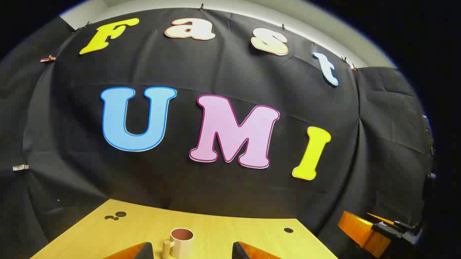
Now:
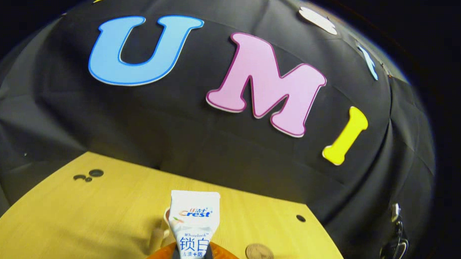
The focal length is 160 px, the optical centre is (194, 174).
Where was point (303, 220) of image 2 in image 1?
[291, 231]
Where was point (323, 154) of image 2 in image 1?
[294, 175]
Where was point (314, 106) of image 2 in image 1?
[272, 140]
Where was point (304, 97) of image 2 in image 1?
[261, 136]
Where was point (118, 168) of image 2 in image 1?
[136, 210]
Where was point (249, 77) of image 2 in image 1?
[216, 133]
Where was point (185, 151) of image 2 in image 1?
[183, 193]
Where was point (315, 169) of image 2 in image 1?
[290, 188]
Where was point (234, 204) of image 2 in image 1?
[227, 229]
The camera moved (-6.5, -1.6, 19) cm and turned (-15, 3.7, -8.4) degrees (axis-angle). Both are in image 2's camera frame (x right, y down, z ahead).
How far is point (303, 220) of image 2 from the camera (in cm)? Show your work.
Same point in image 1: (291, 231)
Lens distortion: too large to triangulate
Depth by eye ≈ 53.2 cm
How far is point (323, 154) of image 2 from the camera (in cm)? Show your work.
Same point in image 1: (294, 175)
Lens distortion: too large to triangulate
Depth by eye ≈ 44.7 cm
